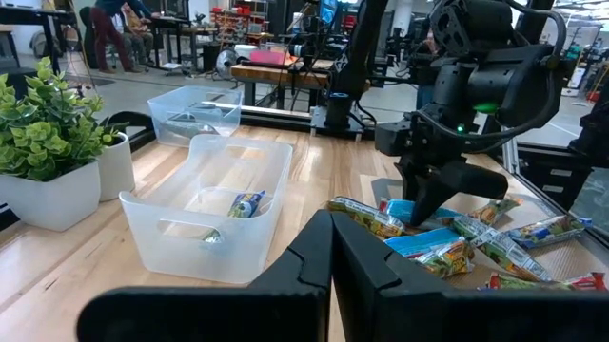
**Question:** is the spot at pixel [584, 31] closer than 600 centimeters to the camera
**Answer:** yes

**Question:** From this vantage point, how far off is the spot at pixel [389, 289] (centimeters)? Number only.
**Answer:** 5.7

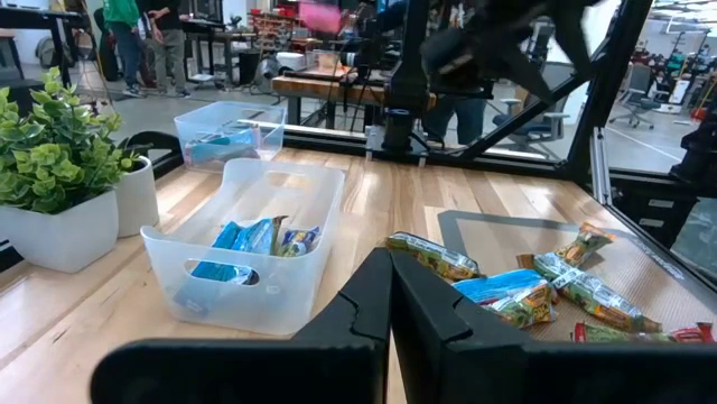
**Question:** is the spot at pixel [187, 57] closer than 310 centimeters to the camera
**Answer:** no

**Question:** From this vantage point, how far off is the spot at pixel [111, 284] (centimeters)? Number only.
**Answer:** 33.7

